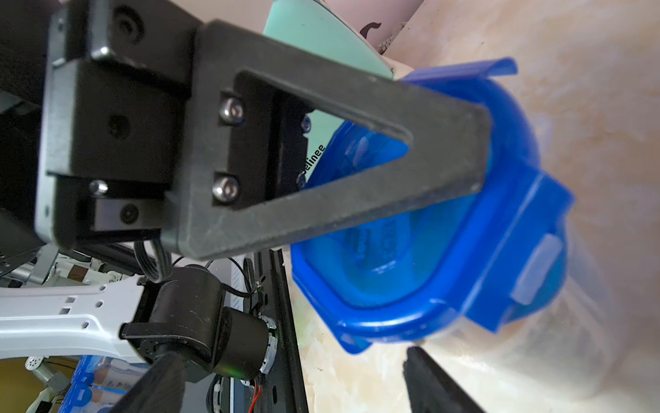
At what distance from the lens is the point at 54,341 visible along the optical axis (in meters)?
0.240

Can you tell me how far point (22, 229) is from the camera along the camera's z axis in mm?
134

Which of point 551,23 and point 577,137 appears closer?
point 577,137

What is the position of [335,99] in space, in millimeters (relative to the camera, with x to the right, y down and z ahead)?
(1, -26, 76)

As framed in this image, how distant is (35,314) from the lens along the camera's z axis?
0.242 metres

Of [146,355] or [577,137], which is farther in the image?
[146,355]

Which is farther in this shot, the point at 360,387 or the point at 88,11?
the point at 360,387

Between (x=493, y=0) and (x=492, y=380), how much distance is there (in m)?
0.335

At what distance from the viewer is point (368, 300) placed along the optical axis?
8.9 cm

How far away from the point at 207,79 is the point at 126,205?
0.042m

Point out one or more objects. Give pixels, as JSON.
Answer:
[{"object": "clear jar", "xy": [564, 355]}]

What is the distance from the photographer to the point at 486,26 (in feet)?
1.040

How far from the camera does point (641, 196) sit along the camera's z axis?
176mm

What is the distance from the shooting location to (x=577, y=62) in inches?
9.15

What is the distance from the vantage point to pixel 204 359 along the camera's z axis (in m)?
0.261

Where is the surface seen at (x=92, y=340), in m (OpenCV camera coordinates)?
(-0.213, 0.111, 0.239)

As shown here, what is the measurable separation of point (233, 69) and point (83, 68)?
3.8 cm
